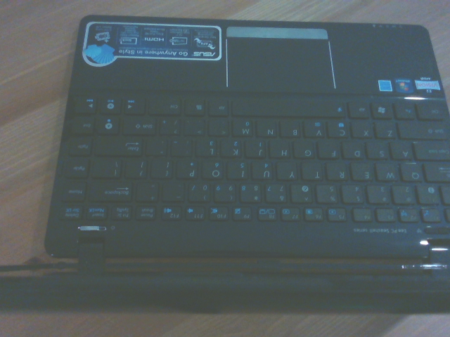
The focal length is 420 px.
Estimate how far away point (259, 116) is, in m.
0.314
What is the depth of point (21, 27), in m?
0.352
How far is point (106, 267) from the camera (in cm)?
27.3
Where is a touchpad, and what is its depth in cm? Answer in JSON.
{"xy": [279, 64], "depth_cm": 33.0}
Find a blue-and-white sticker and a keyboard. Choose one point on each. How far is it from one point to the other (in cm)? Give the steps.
Blue-and-white sticker: pixel (151, 43), depth ~ 33.1 cm
Keyboard: pixel (247, 155), depth ~ 30.2 cm
Difference across the image ~ 11.4 cm
Depth difference = 33.1 - 30.2 = 2.9 cm
Total distance = sqrt(difference across the image**2 + depth difference**2) = sqrt(11.4**2 + 2.9**2) = 11.8 cm
